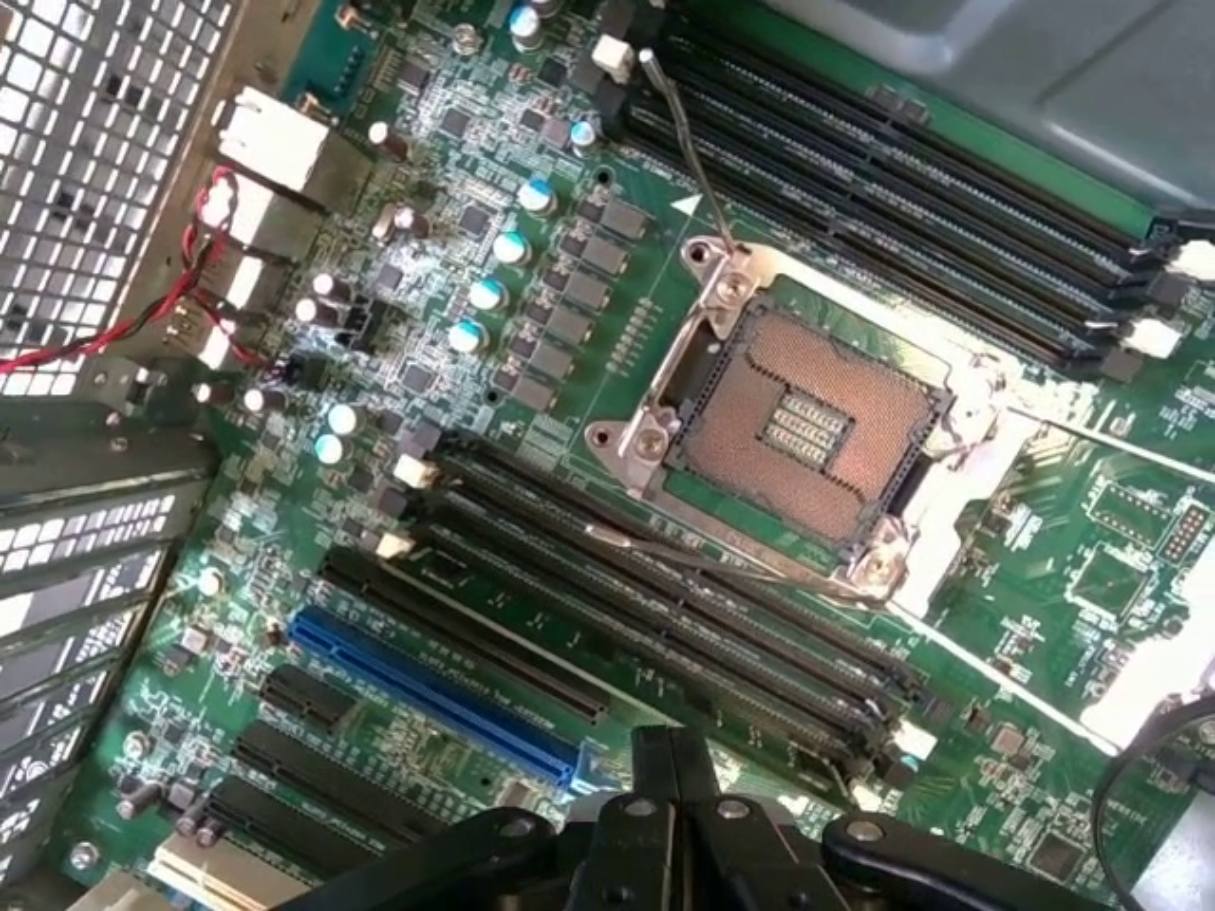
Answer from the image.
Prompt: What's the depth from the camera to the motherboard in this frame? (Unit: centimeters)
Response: Somewhere near 20.8 cm.

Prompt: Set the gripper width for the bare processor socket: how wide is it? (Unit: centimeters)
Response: About 5.8 cm, judging by the image.

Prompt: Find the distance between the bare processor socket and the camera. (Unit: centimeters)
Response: That's 20.3 cm.

